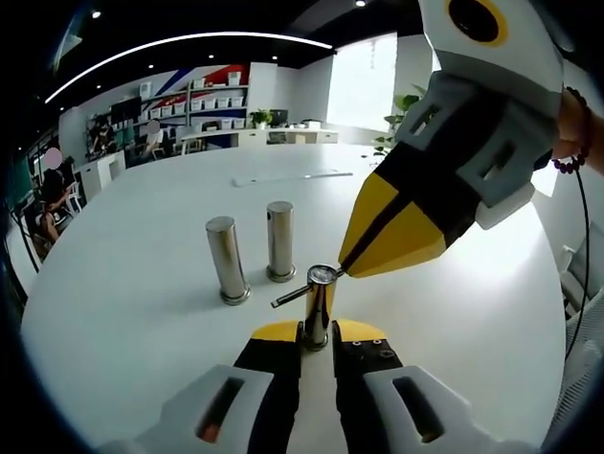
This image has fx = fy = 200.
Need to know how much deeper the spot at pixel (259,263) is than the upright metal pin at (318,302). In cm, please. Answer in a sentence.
The gap is 9.3 centimetres.
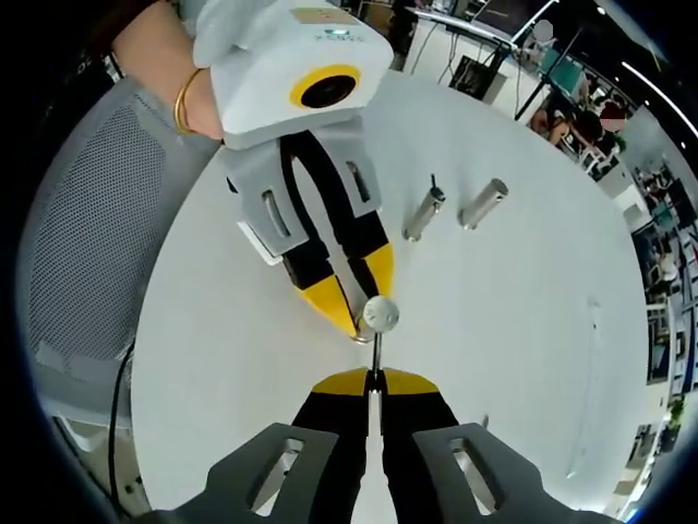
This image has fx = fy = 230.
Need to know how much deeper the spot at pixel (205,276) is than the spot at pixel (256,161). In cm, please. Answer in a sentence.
The gap is 7.2 centimetres.
